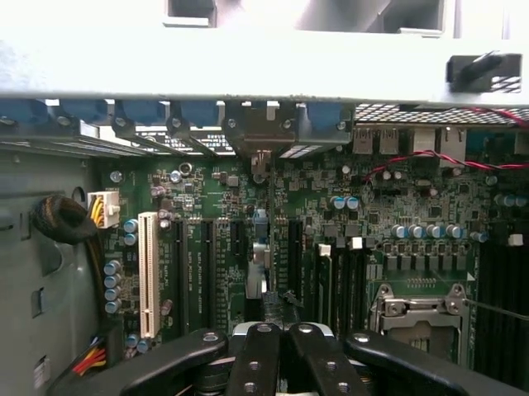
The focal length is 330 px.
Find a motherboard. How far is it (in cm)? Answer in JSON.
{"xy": [366, 234], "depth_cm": 23.6}
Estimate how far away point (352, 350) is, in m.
0.10
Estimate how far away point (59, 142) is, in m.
0.13
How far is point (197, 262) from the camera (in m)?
0.23
